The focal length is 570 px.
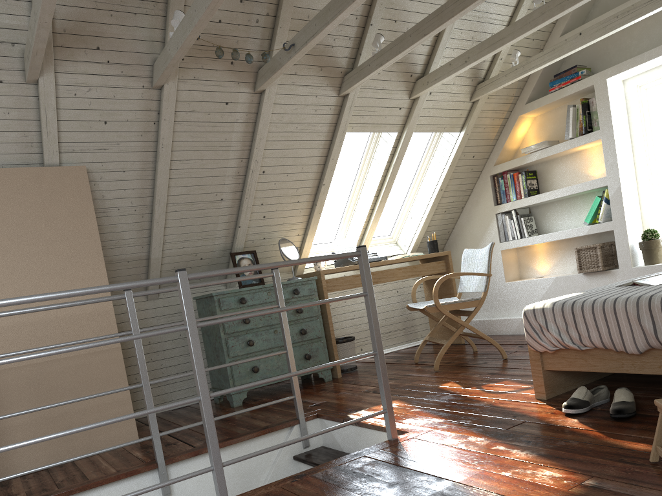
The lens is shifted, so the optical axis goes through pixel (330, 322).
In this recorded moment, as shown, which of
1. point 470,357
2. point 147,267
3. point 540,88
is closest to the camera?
point 147,267

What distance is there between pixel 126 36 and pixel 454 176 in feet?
9.55

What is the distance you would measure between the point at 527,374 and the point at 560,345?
31.3 inches

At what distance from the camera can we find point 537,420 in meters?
2.32

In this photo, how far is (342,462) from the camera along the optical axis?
7.25 feet

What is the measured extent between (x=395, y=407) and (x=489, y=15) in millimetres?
2745

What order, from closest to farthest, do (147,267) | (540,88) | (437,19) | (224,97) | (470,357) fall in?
1. (437,19)
2. (224,97)
3. (147,267)
4. (470,357)
5. (540,88)

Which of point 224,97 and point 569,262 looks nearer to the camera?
point 224,97

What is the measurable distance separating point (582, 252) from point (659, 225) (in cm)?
54

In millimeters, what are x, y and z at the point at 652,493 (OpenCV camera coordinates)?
(853, 455, 1509)

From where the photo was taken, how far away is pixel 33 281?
292 cm

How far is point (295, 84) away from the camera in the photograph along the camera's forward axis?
11.3ft

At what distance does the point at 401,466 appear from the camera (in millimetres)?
2050

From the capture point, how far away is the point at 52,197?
2979mm

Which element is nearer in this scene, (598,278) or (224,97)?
(224,97)

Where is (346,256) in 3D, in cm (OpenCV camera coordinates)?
(6, -26, 230)

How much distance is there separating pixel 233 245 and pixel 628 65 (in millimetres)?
2942

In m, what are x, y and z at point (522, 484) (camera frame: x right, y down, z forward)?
(0.57, 0.49, 1.70)

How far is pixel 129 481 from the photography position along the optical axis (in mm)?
2638

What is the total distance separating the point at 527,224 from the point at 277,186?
2.18 metres

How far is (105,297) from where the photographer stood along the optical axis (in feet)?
8.43

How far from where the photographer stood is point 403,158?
430 centimetres

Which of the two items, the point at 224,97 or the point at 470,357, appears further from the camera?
the point at 470,357
